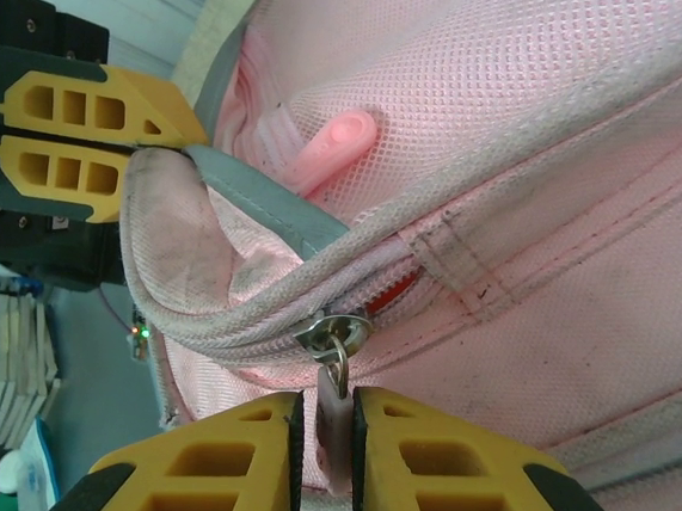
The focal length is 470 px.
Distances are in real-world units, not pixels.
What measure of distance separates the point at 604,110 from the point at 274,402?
2.82 inches

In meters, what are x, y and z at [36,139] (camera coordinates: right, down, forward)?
(-0.104, -0.040, 0.156)

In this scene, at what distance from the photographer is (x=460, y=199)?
0.076 m

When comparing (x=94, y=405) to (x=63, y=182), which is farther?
(x=94, y=405)

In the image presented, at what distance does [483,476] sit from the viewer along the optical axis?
0.063 m

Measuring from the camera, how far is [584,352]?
0.097 metres

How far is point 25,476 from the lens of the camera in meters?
0.623

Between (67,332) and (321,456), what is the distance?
766 mm

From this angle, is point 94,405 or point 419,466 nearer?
point 419,466

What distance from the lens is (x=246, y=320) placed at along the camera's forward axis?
8.6 centimetres

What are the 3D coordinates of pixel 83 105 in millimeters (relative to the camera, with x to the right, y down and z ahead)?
(-87, -51, 154)

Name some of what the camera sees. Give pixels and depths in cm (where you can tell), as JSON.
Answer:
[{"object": "student bag", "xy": [520, 100]}, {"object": "slider", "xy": [333, 333], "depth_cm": 8.7}]

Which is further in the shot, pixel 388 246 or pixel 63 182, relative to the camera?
pixel 63 182

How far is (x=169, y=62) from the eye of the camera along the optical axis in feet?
2.154

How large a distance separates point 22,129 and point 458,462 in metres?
0.171

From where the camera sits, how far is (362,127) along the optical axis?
11.4 centimetres

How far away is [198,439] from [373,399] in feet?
0.101

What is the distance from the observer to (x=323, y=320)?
8.5cm
